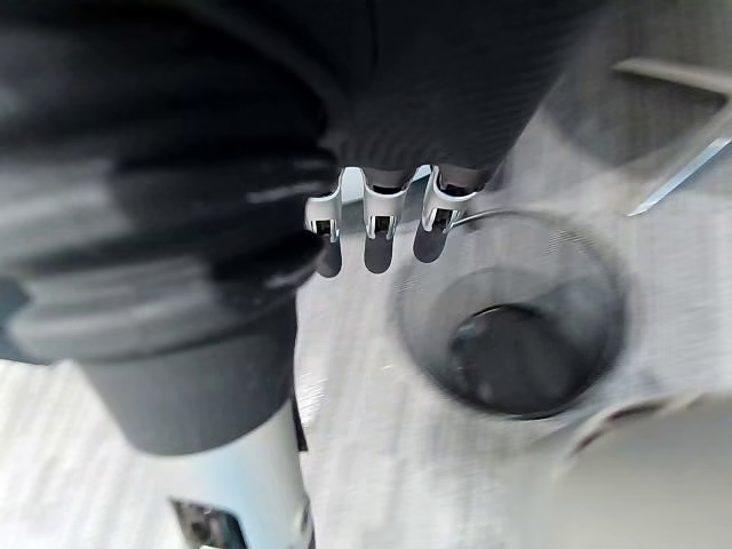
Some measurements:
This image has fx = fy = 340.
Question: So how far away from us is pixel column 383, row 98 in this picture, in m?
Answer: It's roughly 0.061 m from the lens.

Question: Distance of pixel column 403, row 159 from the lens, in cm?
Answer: 8.3 cm or so.

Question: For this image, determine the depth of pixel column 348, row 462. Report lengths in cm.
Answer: About 57.6 cm from the camera.

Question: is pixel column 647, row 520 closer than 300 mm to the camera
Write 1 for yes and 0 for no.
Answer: 1

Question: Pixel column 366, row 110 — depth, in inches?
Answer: Roughly 2.5 in from the viewpoint.

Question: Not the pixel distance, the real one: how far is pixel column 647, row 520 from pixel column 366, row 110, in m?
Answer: 0.203 m or so.

